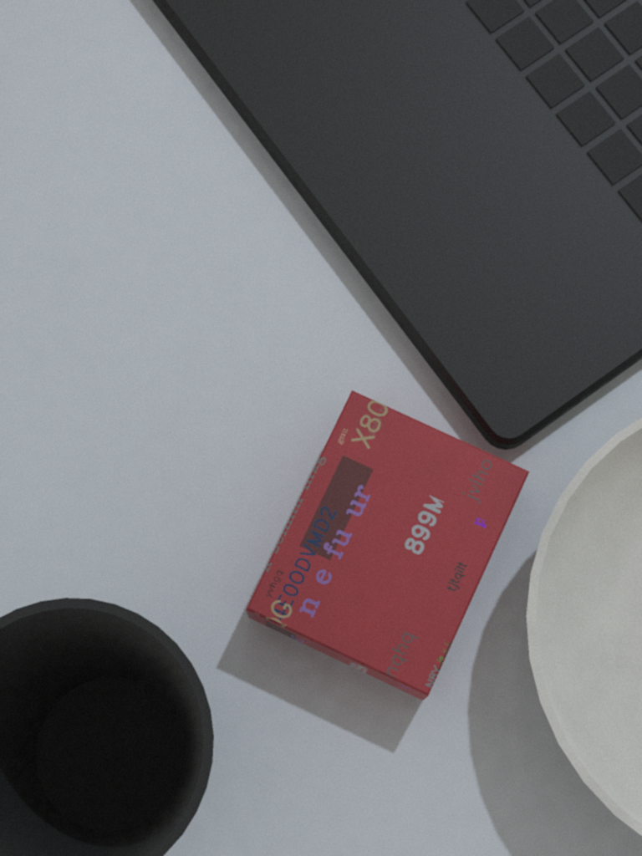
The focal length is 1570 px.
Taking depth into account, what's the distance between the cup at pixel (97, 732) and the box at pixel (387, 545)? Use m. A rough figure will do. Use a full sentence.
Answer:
The straight-line distance between the cup at pixel (97, 732) and the box at pixel (387, 545) is 0.12 metres.
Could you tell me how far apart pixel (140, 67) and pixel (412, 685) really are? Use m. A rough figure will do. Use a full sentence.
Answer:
In the real scene, pixel (140, 67) and pixel (412, 685) are separated by 0.26 metres, point to point.
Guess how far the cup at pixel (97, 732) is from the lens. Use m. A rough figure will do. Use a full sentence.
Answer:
The depth at the cup at pixel (97, 732) is 0.55 metres.
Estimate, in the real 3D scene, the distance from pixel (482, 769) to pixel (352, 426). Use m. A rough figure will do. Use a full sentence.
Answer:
The direct distance between pixel (482, 769) and pixel (352, 426) works out to 0.13 metres.
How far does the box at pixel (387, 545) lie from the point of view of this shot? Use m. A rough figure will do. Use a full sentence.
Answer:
The depth of the box at pixel (387, 545) is 0.54 metres.
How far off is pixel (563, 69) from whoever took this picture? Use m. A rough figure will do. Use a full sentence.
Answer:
From the lens, pixel (563, 69) is about 0.60 metres away.
